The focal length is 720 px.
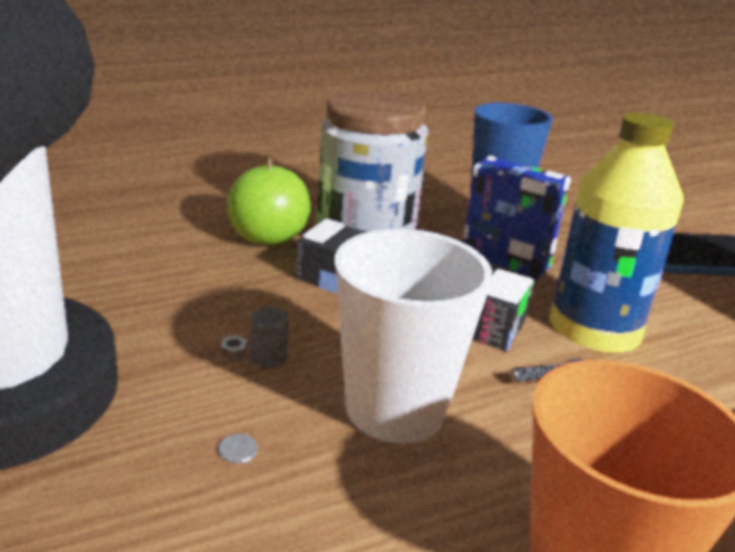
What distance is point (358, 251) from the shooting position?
1.406 feet

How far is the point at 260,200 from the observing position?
585mm

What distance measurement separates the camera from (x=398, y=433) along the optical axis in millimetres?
424

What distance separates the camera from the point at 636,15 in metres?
1.87

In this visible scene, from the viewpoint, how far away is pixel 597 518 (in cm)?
30.9

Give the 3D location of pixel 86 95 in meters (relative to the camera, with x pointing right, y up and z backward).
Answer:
(-0.155, 0.100, -0.382)

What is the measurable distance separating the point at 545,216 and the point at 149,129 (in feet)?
1.68

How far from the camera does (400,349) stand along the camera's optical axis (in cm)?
38.6

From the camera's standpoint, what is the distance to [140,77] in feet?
3.52

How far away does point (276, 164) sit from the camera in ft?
2.61

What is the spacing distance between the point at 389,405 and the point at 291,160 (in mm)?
456

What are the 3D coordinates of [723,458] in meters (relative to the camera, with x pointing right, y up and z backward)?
(0.154, -0.078, -0.340)

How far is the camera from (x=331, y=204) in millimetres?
603

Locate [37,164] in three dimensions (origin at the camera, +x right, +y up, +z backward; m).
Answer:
(-0.168, 0.057, -0.352)

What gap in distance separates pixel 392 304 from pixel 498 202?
10.26 inches
